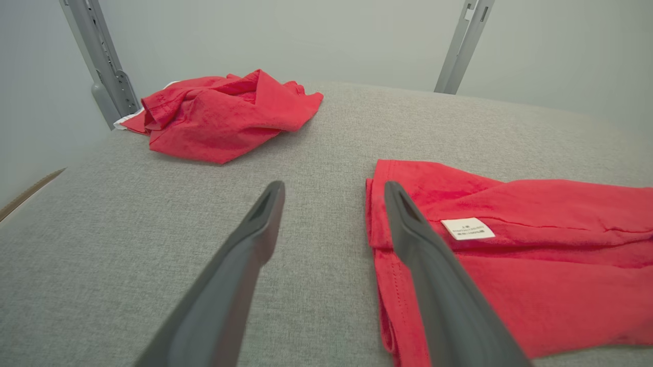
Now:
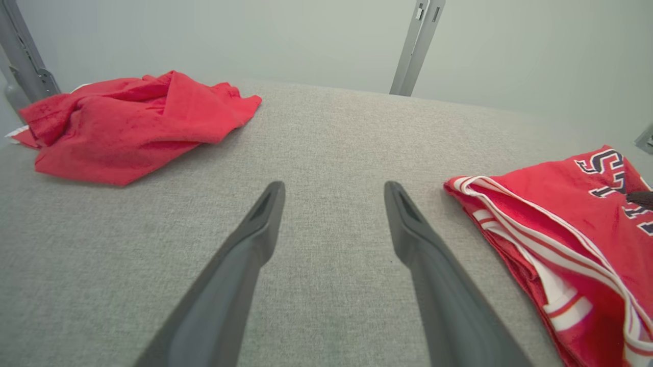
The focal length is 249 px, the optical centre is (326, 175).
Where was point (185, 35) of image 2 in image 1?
[242, 40]
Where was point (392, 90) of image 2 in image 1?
[436, 89]
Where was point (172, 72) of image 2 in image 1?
[259, 71]
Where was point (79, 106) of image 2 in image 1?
[190, 96]
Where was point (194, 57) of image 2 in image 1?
[249, 59]
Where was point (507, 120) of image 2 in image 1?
[561, 119]
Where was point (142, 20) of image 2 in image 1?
[206, 26]
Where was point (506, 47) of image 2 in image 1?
[558, 45]
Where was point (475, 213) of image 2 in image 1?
moved
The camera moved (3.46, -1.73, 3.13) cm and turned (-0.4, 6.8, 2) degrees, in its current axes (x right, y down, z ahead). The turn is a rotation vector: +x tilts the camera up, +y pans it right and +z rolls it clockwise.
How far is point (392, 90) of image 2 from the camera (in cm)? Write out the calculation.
In image 1: (436, 89)
Lens distortion: small
Corrected for the turn = (436, 89) rotated by (0.4, -6.8, -2) degrees = (400, 88)
Shift in x = 400 - 392 = 8 px, too small to triangulate
Estimated depth: about 77.5 cm
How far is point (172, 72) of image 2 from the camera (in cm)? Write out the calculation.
In image 1: (259, 71)
Lens distortion: small
Corrected for the turn = (259, 71) rotated by (0.4, -6.8, -2) degrees = (222, 68)
Shift in x = 222 - 172 = 50 px
Pixels from centre = 222 - 326 = -104 px
Depth = (focal length * move right - pixels from centre * move ahead) / shift = (249 * 3.46 - (-104) * 3.13) / 50 = (861.54 - (-325.52)) / 50 = 1187.06 / 50 = 23.7 cm
